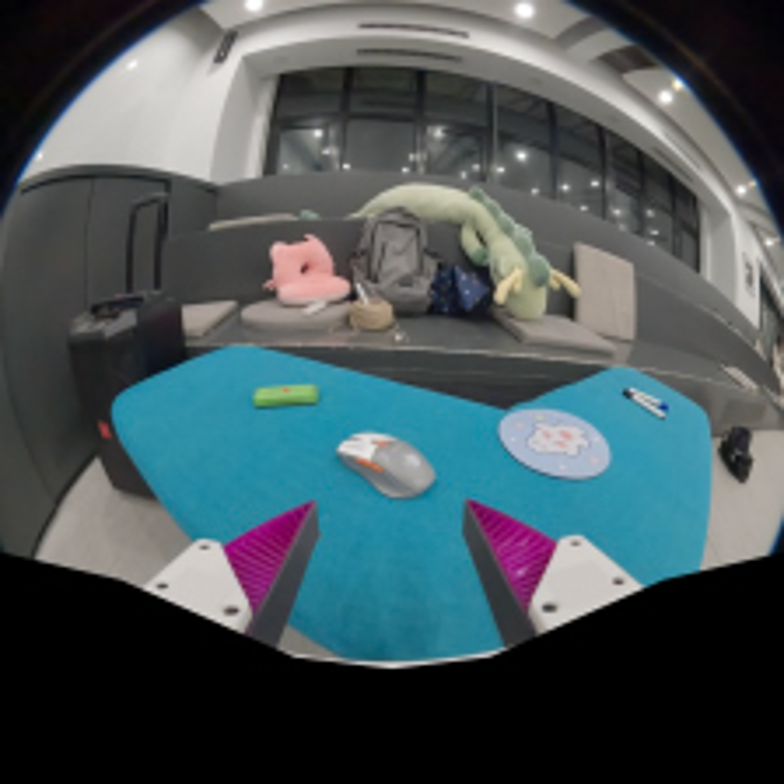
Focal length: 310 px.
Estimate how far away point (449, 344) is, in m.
0.882
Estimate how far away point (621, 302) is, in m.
1.264
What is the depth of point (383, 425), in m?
0.468
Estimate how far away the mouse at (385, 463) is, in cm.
36.1
